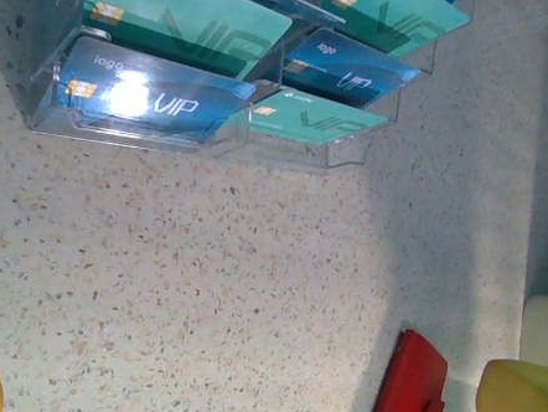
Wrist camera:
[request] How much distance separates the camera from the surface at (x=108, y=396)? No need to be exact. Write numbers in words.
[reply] Twenty-two centimetres
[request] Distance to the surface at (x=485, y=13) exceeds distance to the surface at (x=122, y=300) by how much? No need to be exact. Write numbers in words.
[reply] Twenty-eight centimetres
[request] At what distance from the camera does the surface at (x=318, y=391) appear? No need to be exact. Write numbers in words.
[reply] Thirty-three centimetres
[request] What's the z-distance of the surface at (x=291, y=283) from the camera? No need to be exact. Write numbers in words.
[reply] Thirty-one centimetres
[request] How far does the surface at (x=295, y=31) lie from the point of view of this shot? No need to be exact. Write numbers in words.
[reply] Twenty-two centimetres
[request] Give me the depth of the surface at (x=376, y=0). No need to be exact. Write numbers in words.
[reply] Twenty-four centimetres
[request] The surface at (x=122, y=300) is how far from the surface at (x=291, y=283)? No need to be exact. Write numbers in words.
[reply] Twelve centimetres
